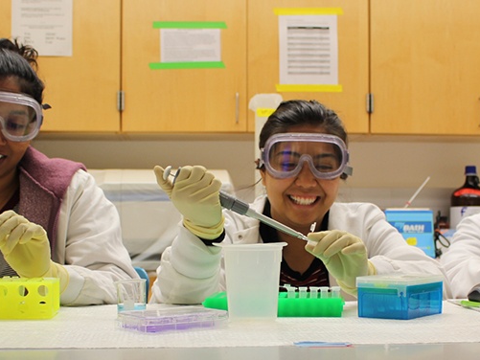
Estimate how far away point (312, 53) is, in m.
3.230
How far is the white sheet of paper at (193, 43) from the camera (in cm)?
318.6
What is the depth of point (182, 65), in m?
3.182
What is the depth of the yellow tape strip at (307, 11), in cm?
323.6
